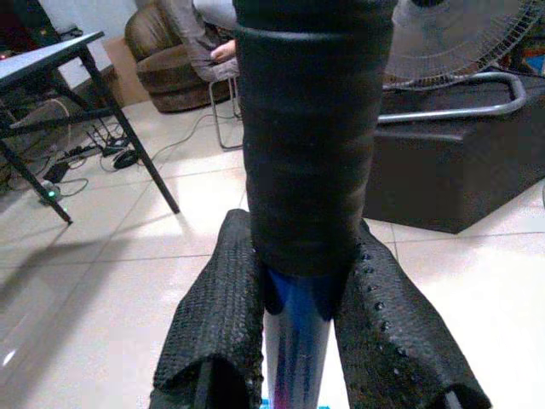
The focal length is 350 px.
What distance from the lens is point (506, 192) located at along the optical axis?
0.99 m

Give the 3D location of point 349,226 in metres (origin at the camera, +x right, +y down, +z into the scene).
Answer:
(0.015, 0.005, 0.068)

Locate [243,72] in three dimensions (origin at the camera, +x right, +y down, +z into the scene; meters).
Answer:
(-0.006, -0.022, 0.060)

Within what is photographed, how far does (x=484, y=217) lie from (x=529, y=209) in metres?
0.12

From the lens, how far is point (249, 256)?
6.9 centimetres

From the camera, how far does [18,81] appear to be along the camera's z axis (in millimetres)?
840

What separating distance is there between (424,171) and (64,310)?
1.20 meters

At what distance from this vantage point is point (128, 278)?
1173 mm

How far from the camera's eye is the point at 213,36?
1640mm

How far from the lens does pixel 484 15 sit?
2.521ft

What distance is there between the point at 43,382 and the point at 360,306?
118.5cm

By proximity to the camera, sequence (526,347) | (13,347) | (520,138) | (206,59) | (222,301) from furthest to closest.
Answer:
(206,59) > (13,347) > (520,138) > (526,347) > (222,301)

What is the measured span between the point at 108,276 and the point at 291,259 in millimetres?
1308

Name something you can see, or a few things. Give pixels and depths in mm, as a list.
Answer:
- fan (451, 43): 824 mm

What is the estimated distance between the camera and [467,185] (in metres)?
0.89

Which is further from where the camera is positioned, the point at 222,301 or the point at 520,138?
the point at 520,138

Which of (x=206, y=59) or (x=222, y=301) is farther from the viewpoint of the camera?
(x=206, y=59)

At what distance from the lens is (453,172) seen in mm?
869
